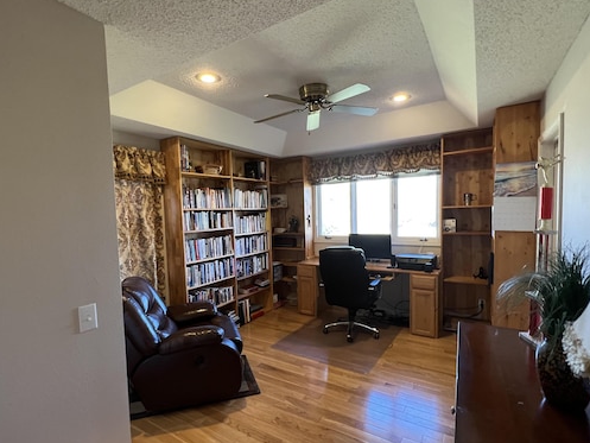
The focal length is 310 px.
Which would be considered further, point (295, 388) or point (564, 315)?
point (295, 388)

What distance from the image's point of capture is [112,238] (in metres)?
1.31

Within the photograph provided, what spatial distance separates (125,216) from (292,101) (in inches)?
77.3

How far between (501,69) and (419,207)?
2.25 meters

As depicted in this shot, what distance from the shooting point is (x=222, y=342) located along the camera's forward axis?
2.25 m

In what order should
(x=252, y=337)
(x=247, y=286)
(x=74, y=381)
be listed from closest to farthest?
1. (x=74, y=381)
2. (x=252, y=337)
3. (x=247, y=286)

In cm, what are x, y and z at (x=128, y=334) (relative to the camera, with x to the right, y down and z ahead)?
(-116, 79, 205)

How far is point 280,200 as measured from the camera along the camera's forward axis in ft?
15.7

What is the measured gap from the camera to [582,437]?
879 millimetres

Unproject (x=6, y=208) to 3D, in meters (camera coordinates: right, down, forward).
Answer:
(-1.00, -0.04, 1.00)

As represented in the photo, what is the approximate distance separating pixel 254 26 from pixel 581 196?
5.74 ft

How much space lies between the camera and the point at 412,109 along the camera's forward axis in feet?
11.5

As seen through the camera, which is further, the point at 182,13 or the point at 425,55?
the point at 425,55

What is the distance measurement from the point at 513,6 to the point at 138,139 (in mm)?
3067

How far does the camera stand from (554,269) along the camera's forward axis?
1083mm

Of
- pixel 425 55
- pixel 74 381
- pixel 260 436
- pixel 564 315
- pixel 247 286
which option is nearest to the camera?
pixel 564 315

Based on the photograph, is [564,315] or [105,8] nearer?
[564,315]

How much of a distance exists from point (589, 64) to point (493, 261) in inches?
76.4

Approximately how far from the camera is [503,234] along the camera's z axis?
280 cm

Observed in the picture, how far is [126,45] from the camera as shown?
1.49m

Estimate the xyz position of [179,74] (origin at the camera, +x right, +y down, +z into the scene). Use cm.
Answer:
(-92, -116, 242)

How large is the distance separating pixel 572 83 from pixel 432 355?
244cm

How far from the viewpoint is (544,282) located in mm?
1072
